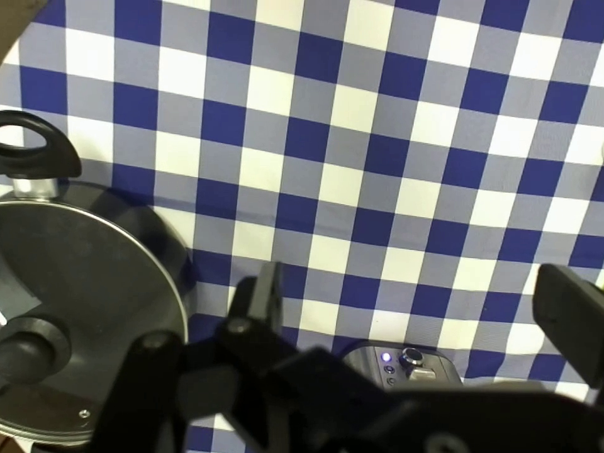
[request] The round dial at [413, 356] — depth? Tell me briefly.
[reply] Depth: 510 mm.
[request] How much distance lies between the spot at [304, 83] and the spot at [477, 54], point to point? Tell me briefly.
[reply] Straight line: 176 mm.
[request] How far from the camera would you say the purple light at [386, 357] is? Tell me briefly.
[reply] Depth: 520 mm.
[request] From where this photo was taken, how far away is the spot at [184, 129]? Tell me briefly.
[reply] Close to 480 mm.
